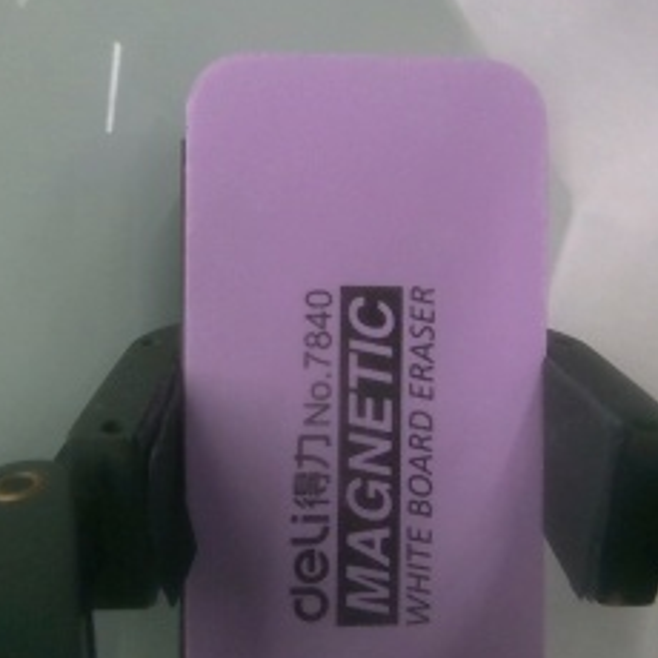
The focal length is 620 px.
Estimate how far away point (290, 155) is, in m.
0.078
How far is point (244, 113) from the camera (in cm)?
7.8
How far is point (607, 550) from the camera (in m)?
0.068
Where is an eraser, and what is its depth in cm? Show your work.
Location: (364, 321)
Edge pixels: (184, 364), (539, 364)
Apparent span = 539 − 184 = 355 px
True span ≈ 4.5 cm
Distance = focal length × true span ÷ apparent span = 620 × 4.5 ÷ 355 = 7.9 cm
